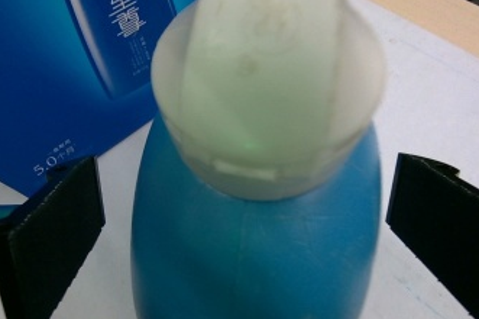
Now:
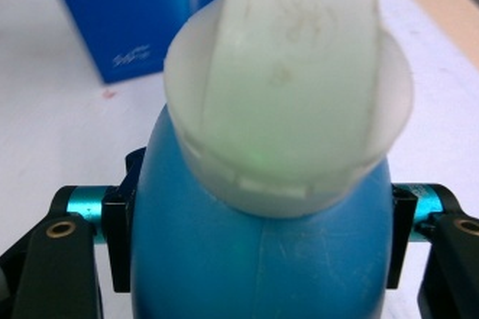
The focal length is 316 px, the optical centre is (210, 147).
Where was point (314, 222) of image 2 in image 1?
moved
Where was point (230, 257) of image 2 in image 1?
moved
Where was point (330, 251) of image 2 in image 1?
moved
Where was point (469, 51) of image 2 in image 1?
[406, 12]
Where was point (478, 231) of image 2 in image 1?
on the gripper
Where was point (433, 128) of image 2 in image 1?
[413, 106]
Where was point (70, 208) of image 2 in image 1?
on the gripper
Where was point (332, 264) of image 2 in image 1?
moved
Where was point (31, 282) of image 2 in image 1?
on the gripper
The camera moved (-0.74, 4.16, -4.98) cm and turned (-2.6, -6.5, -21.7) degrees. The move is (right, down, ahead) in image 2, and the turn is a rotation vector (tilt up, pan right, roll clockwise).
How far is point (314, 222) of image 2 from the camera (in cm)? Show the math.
Match in image 1: it moved, so can't triangulate
Depth ≈ 6.5 cm
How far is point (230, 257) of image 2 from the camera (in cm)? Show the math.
Match in image 1: it moved, so can't triangulate
Depth ≈ 6.3 cm
